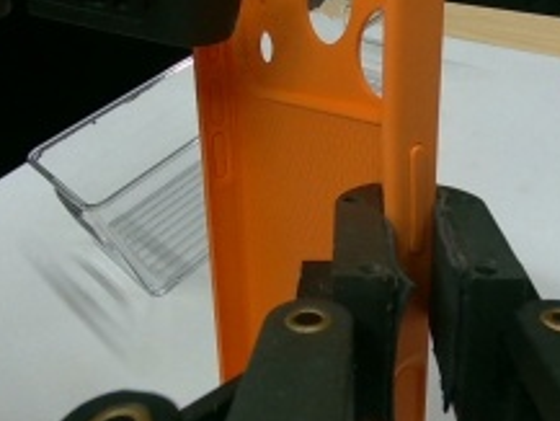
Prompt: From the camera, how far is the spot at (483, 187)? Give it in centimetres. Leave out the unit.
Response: 32.0

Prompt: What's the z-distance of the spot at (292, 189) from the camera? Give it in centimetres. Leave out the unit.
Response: 12.3

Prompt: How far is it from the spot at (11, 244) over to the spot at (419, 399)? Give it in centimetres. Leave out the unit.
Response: 39.5

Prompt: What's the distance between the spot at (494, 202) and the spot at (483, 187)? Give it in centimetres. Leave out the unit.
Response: 1.5

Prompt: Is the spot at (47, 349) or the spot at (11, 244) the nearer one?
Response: spot at (47, 349)

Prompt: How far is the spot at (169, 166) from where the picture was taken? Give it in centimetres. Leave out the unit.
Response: 30.6

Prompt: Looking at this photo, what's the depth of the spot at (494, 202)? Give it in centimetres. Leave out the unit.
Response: 30.9

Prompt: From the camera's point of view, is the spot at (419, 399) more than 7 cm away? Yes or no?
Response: yes

